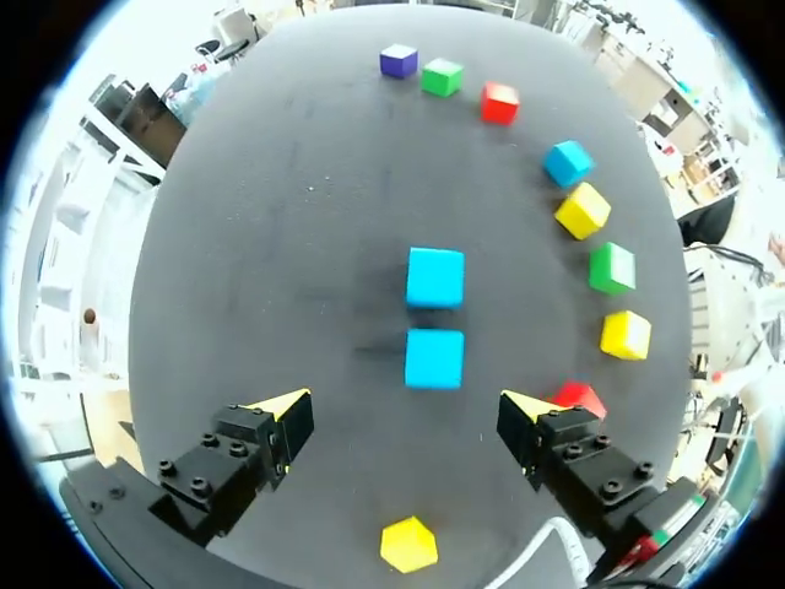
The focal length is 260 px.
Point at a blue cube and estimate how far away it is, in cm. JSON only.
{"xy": [434, 350], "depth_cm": 13.9}
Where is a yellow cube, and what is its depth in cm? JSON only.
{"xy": [584, 211], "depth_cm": 15.1}
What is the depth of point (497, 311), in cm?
17.0
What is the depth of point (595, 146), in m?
0.20
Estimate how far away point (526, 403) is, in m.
0.09
